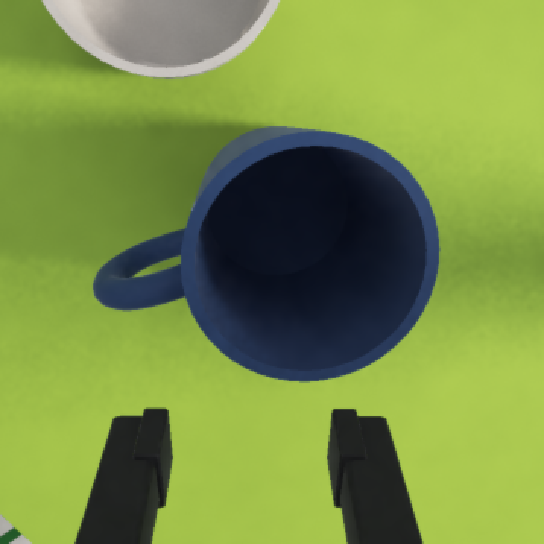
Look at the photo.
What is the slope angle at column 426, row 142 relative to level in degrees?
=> 0 degrees
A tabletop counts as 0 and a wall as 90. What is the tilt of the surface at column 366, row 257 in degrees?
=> 89 degrees
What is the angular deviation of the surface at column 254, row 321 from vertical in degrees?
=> 1 degree
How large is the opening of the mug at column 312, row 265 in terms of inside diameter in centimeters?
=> 6.4 centimetres
